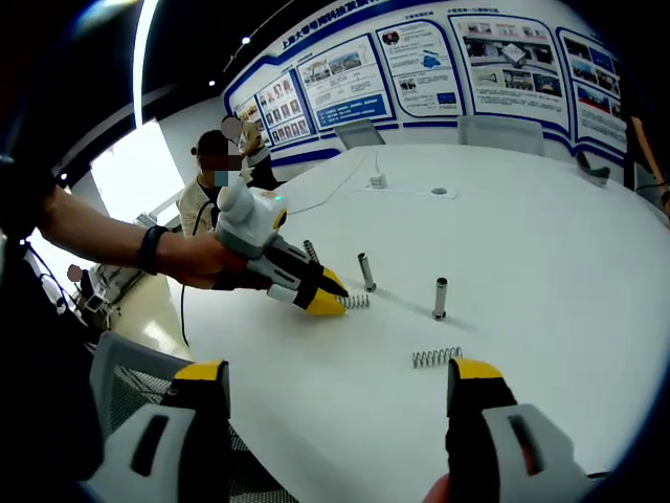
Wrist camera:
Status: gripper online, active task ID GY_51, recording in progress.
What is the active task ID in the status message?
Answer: The active task ID is GY_51.
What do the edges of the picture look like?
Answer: The corners are dark and the view is curved, as with a wide fisheye lens.
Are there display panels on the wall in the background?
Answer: Yes, the back wall has several display panels with text and pictures.
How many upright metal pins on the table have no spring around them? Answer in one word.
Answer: Two
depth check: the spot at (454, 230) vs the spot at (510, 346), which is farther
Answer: The spot at (454, 230)
